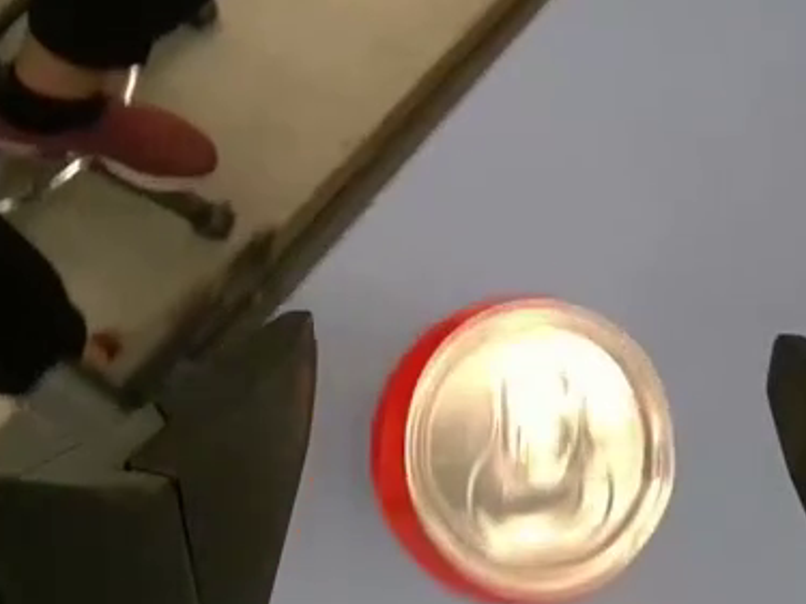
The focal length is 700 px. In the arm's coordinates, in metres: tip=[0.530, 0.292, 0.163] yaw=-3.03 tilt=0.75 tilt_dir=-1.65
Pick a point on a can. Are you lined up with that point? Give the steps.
Can: pixel (529, 437)
Where the gripper would land if lowered vertically: (527, 397)
Gap right in the image ≈ 0.000 m
Gap up in the image ≈ -0.007 m
Image right, in the arm's axes = (cos(yaw), sin(yaw)) = (cos(-3.03), sin(-3.03)) = (-0.994, -0.111)
Image up, in the arm's axes = (-sin(yaw), cos(yaw)) = (0.111, -0.994)
Move = gap right × image right + gap up × image up = 0.000 × (-0.994, -0.111) + (-0.007) × (0.111, -0.994) = (-0.001, 0.007) m
New position = tip + move = (0.530, 0.292) + (-0.001, 0.007) = (0.529, 0.299) m
Distance to move = √((-0.001)² + 0.007²) = 0.007 m
Lined up (within 0.02 m)? 0.007 < 0.02, so yes
